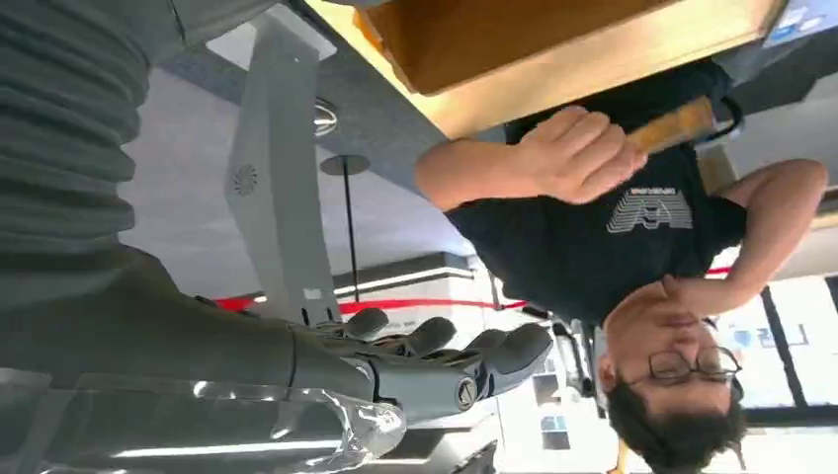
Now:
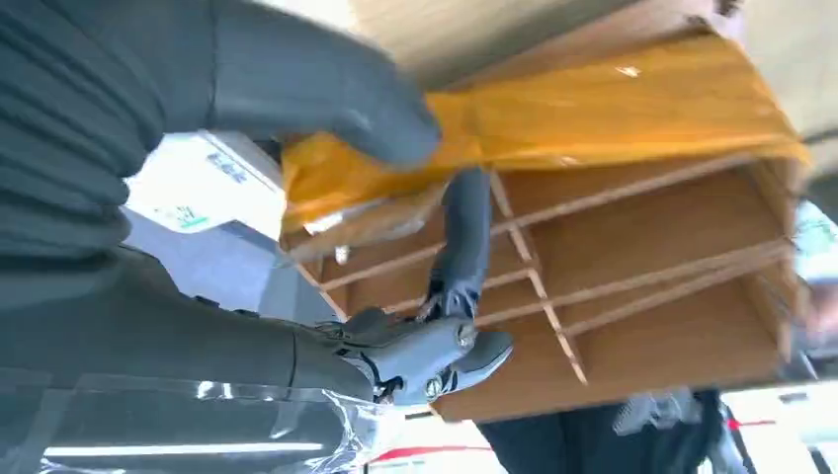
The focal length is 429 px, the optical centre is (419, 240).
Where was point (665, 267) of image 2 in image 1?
out of view
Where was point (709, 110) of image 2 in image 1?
out of view
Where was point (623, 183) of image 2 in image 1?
out of view
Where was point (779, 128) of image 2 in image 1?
out of view
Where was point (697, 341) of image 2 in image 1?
out of view
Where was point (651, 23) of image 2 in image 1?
out of view
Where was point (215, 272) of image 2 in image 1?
[184, 133]
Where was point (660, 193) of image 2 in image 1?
out of view
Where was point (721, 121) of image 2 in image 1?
out of view
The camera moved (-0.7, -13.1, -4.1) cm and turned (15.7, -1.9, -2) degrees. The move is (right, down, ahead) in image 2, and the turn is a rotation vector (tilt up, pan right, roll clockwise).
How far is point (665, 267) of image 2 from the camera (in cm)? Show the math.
Same point in image 1: out of view, so can't triangulate
Estimated depth ~ 17.7 cm
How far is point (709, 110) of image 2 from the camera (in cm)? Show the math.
Same point in image 1: out of view, so can't triangulate
Estimated depth ~ 14.4 cm
